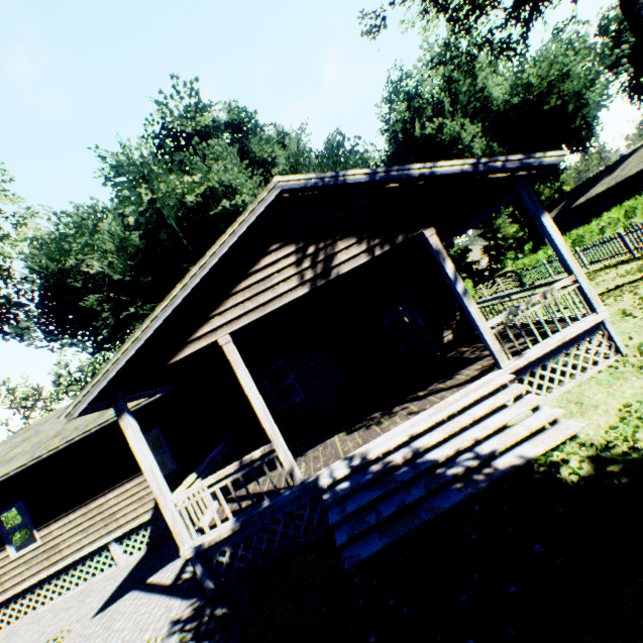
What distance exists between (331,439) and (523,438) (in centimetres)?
449

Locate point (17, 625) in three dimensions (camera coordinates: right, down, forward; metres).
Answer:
(-10.00, 9.99, 10.61)

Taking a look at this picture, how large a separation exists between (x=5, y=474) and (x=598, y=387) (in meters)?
15.9

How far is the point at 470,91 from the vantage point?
31381 millimetres

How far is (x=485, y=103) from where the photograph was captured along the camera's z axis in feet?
111

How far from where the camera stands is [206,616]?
5908 millimetres

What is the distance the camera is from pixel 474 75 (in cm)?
3068

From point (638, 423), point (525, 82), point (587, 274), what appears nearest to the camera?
point (638, 423)

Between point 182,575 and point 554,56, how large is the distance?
3769 cm

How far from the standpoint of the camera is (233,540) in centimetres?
648

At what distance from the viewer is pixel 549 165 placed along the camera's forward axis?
6.87 m

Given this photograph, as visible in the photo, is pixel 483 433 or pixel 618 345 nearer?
pixel 483 433

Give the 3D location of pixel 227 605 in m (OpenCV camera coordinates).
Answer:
(-1.72, 5.18, 5.90)

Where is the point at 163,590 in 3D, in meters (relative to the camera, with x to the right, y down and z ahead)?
(-3.81, 6.44, 7.75)

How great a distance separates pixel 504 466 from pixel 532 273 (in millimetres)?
20503

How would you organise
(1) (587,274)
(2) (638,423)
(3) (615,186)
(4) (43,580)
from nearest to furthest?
1. (2) (638,423)
2. (4) (43,580)
3. (1) (587,274)
4. (3) (615,186)

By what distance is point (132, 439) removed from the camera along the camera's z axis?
6.51 meters

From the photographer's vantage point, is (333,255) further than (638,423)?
Yes

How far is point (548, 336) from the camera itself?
23.4 feet

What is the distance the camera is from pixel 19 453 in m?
11.3

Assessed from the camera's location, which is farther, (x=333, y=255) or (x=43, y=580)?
(x=43, y=580)

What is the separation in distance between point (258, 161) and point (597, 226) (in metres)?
26.5

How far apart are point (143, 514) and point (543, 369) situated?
43.7ft
